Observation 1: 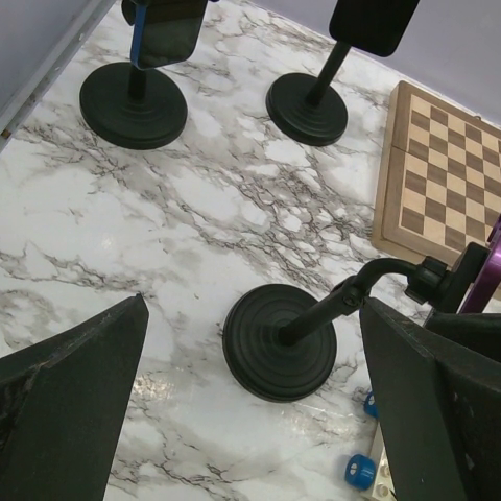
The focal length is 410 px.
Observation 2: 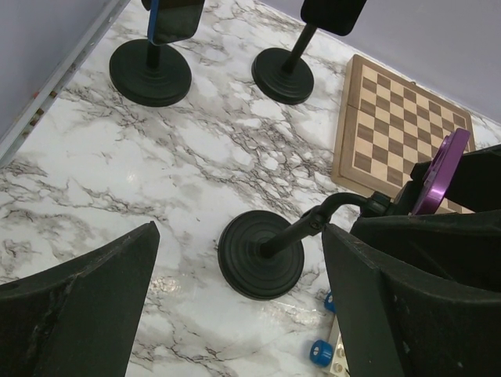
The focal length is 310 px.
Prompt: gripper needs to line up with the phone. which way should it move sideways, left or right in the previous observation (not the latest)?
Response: right

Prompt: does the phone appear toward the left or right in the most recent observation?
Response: left

